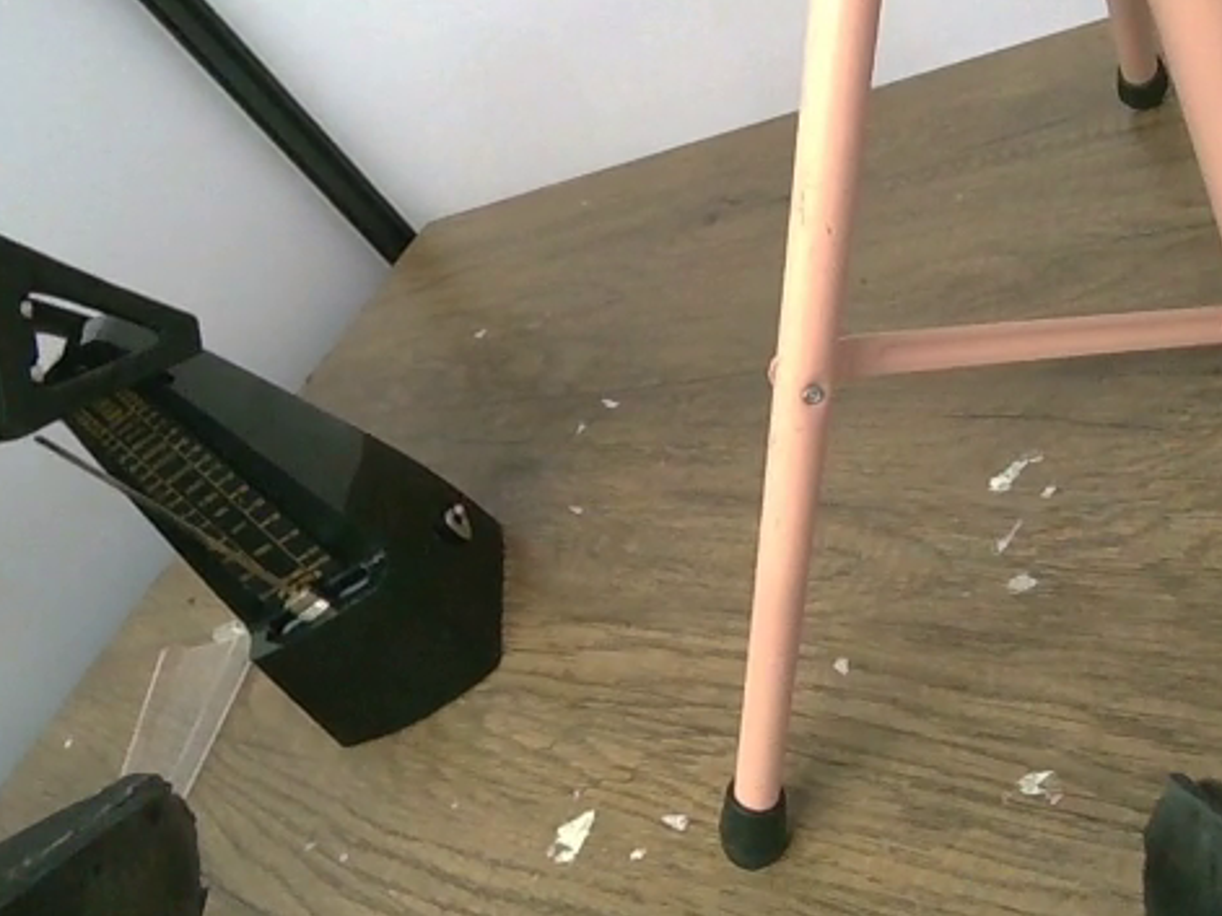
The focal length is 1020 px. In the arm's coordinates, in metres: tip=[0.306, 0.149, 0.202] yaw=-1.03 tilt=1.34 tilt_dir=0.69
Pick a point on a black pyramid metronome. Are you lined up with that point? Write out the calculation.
Black pyramid metronome: pixel (351, 579)
Spot straight below the gripper: below the image
Offset right in the image ≈ -0.233 m
Offset up in the image ≈ 0.241 m
Image right, in the arm's axes = (cos(yaw), sin(yaw)) = (cos(-1.03), sin(-1.03)) = (0.515, -0.857)
Image up, in the arm's axes = (-sin(yaw), cos(yaw)) = (0.857, 0.515)
Move = offset right × image right + offset up × image up = -0.233 × (0.515, -0.857) + 0.241 × (0.857, 0.515) = (0.087, 0.324) m
New position = tip + move = (0.306, 0.149) + (0.087, 0.324) = (0.393, 0.473) m
Length of the move = √(0.087² + 0.324²) = 0.335 m
Lined up (within 0.02 m)? 0.335 ≥ 0.02, so no
